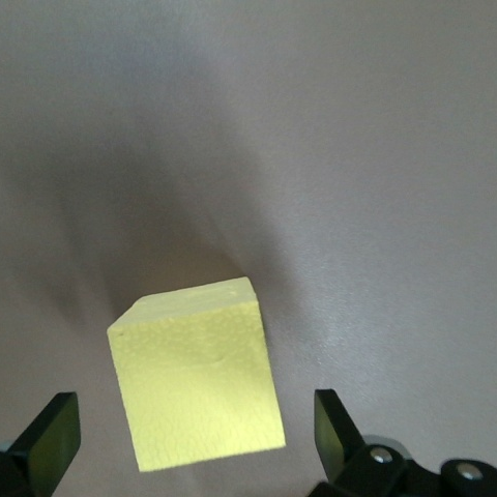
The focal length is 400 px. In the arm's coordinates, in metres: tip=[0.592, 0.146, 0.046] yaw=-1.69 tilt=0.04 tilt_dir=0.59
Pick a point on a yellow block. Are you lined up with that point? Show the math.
Yellow block: pixel (187, 347)
Where the gripper would land: (197, 396)
Offset right in the image ≈ -0.002 m
Offset up in the image ≈ 0.025 m
Image right, in the arm's axes = (cos(yaw), sin(yaw)) = (cos(-1.69), sin(-1.69)) = (-0.119, -0.993)
Image up, in the arm's axes = (-sin(yaw), cos(yaw)) = (0.993, -0.119)
Move = offset right * image right + offset up * image up = -0.002 * (-0.119, -0.993) + 0.025 * (0.993, -0.119) = (0.025, -0.001) m
Target = tip + move = (0.592, 0.146) + (0.025, -0.001) = (0.617, 0.145) m
Length of the move = sqrt(0.025^2 + (-0.001)^2) = 0.025 m
Lined up (within 0.02 m)? 0.025 >= 0.02, so no
